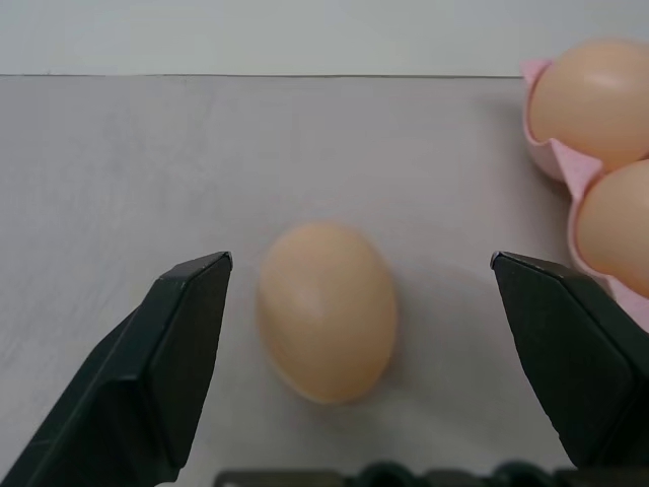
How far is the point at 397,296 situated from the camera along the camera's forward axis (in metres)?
0.13

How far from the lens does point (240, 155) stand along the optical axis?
16.2 cm

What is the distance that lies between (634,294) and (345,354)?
8.1 centimetres

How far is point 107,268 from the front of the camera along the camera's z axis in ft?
0.46

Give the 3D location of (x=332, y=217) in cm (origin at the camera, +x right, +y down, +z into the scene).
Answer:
(0.3, -1.0, 15.0)

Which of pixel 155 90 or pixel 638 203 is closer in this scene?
pixel 638 203

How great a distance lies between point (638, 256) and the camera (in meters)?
0.10

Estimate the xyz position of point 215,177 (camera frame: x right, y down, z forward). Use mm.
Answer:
(-43, -27, 158)

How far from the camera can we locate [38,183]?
0.15 m

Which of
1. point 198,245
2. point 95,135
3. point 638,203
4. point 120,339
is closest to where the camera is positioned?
point 120,339

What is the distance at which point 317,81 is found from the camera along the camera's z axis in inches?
7.10

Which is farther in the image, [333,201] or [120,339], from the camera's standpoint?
[333,201]

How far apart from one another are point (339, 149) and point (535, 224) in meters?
0.08

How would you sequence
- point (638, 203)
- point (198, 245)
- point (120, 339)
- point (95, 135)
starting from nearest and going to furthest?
point (120, 339), point (638, 203), point (198, 245), point (95, 135)

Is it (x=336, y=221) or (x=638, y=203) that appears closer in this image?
(x=638, y=203)

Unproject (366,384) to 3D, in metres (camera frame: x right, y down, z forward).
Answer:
(0.011, 0.037, 0.107)

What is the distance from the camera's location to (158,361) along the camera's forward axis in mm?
61

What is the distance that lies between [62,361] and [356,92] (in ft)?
0.50

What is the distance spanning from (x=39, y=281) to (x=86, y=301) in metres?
0.02

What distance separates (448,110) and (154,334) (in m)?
0.16

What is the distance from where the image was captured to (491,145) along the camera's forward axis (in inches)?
6.54

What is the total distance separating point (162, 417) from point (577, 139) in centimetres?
13.9

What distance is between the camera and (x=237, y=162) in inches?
6.33
